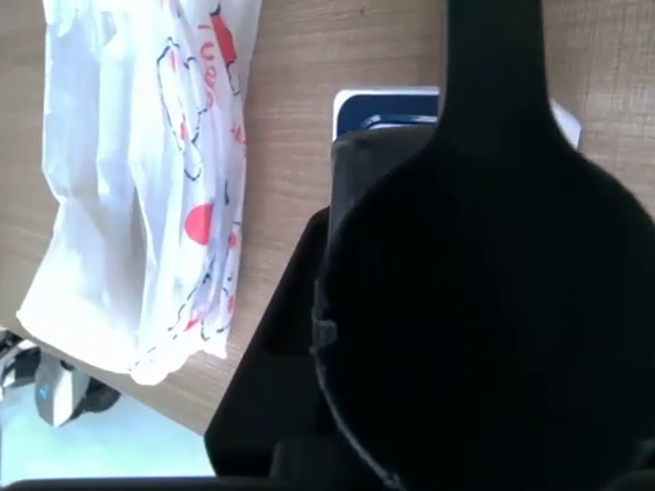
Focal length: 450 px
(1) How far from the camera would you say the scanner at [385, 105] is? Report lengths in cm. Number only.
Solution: 18.0
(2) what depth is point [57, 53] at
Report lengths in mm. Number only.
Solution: 388
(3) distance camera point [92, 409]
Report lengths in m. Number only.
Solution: 1.735
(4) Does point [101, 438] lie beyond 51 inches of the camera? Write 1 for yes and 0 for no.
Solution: 1
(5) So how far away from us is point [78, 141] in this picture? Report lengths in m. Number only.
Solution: 0.404
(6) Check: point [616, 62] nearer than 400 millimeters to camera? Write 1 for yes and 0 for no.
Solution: 1
